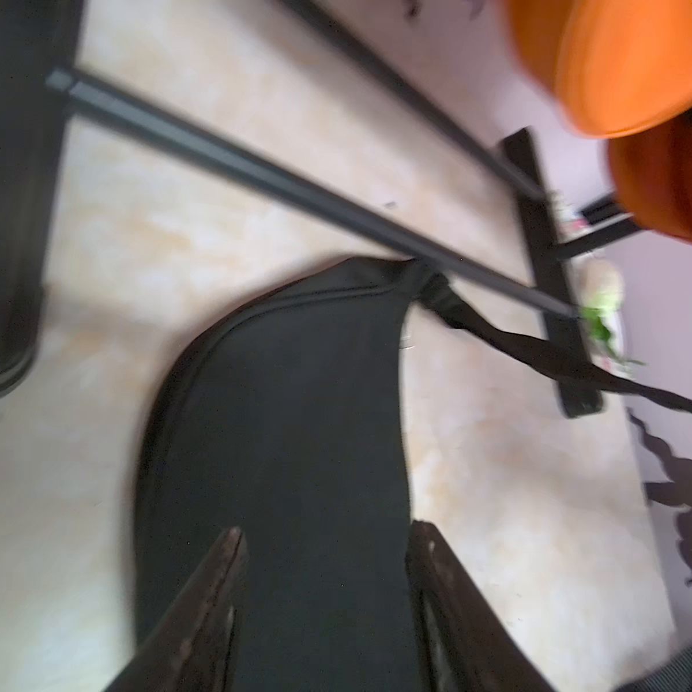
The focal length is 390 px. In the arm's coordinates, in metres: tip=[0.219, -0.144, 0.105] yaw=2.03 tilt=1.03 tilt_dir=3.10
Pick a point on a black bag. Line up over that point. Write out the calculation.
Black bag: at (271, 440)
Going straight down, the gripper lands at: (190, 530)
Offset right in the image ≈ 0.036 m
Offset up in the image ≈ 0.037 m
Image right, in the arm's axes = (cos(yaw), sin(yaw)) = (cos(2.03), sin(2.03)) = (-0.443, 0.896)
Image up, in the arm's axes = (-sin(yaw), cos(yaw)) = (-0.896, -0.443)
Move = offset right × image right + offset up × image up = 0.036 × (-0.443, 0.896) + 0.037 × (-0.896, -0.443) = (-0.049, 0.016) m
New position = tip + move = (0.219, -0.144) + (-0.049, 0.016) = (0.170, -0.128) m
Length of the move = √((-0.049)² + 0.016²) = 0.052 m
Lined up before the move (within 0.02 m)? 0.052 ≥ 0.02, so no
